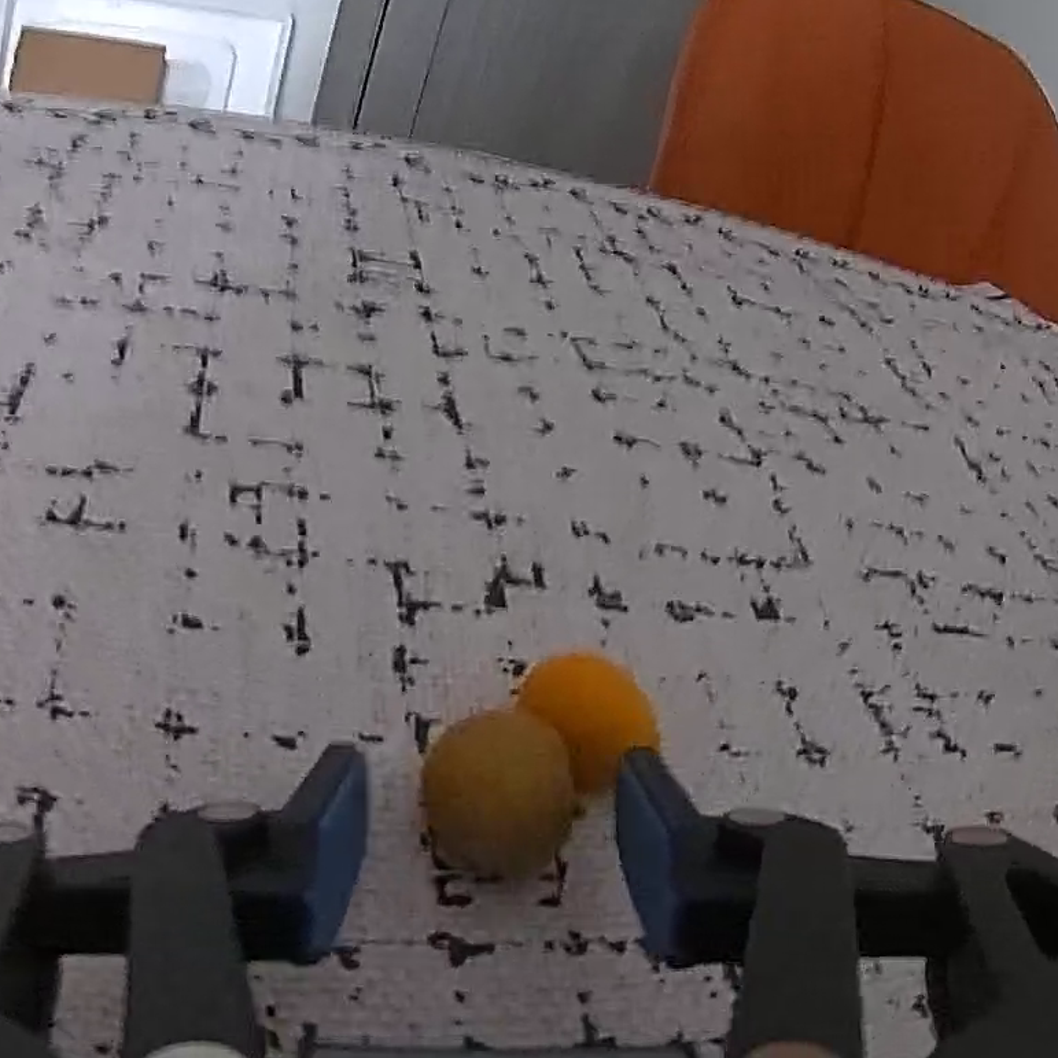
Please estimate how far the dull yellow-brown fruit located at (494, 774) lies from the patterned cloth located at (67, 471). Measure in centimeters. They're about 12cm apart.
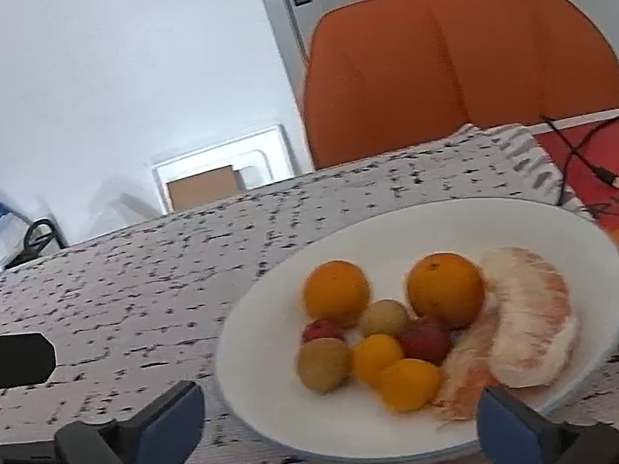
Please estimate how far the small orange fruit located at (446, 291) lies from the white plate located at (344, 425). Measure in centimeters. They're about 8cm apart.
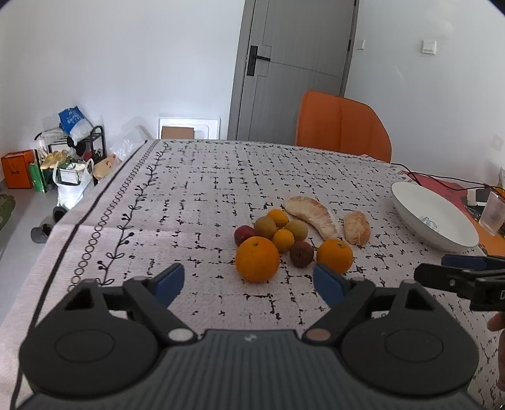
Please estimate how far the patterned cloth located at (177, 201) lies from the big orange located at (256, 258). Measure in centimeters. They're about 15cm apart.
